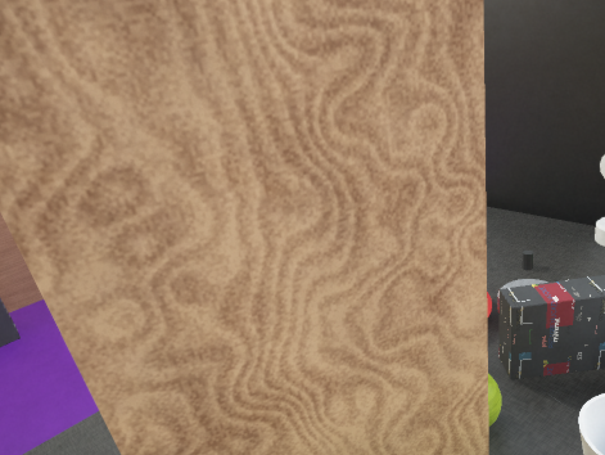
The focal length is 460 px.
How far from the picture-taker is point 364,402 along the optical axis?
31.4cm

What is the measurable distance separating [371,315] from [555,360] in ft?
1.110

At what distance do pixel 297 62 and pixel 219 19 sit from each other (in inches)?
1.59

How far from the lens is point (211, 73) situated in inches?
8.54

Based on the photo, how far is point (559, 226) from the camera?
33.25 inches

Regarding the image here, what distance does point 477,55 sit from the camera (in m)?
0.264

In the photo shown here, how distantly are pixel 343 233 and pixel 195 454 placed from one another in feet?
0.529

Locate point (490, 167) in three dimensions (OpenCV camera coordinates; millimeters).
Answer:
(397, -126, 968)

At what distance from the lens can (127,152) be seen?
21.4 centimetres

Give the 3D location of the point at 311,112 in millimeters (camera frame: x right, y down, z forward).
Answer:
(5, -58, 239)

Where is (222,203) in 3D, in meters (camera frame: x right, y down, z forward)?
(-0.040, -0.012, 0.237)

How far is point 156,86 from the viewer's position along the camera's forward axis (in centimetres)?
21.0

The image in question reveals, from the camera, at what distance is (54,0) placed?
0.621 ft

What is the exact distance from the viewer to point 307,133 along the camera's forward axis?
0.242m

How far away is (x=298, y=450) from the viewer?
0.305 metres
